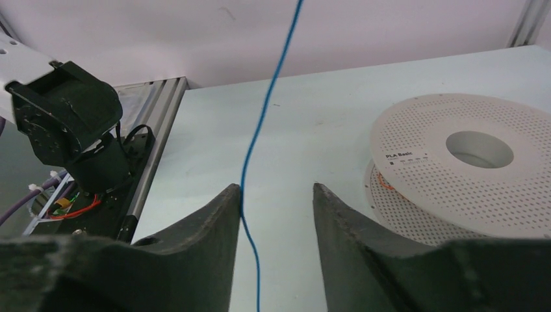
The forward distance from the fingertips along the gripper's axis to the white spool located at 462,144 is eleven centimetres.
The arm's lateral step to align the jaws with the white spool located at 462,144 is nineteen centimetres to the right.
